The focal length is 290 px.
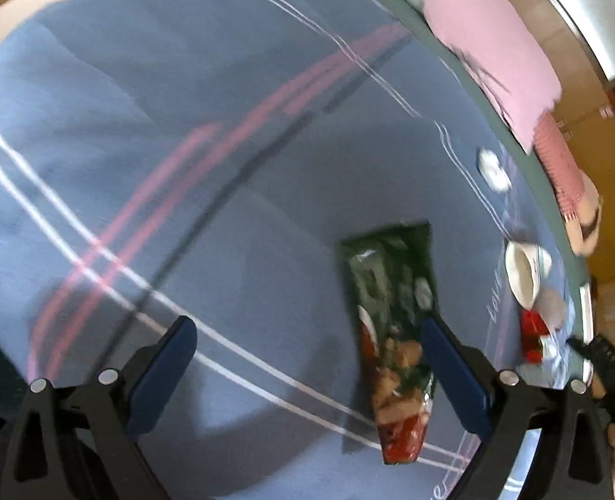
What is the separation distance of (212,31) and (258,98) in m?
0.09

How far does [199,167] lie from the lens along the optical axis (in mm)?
148

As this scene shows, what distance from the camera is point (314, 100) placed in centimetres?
20.9

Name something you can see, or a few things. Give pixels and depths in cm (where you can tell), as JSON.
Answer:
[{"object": "blue bedspread", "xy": [181, 151], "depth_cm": 14.4}, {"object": "pink cloth", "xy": [500, 49], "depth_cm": 47.1}, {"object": "red wrapper", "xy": [533, 336], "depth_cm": 28.3}, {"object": "tipped white paper cup", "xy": [523, 273], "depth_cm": 30.1}, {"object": "small white crumpled scrap", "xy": [494, 169], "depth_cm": 31.2}, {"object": "red-checked cloth", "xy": [560, 165]}]

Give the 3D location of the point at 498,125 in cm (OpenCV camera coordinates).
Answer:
(44.5, -28.6, 50.1)

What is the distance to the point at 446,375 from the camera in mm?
83

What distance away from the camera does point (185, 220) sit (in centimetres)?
13.9

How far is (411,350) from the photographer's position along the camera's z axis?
5.76 inches

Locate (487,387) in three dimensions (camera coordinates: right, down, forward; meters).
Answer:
(0.051, 0.040, 0.062)

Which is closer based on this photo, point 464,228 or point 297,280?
point 297,280

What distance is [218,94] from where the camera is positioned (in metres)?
0.17

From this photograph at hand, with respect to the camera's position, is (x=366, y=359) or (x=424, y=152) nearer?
(x=366, y=359)

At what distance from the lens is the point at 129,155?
0.13 metres

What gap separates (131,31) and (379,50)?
29.8 centimetres

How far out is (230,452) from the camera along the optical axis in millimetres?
119

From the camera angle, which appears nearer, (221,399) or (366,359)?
(221,399)

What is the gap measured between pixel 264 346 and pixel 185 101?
0.16 meters
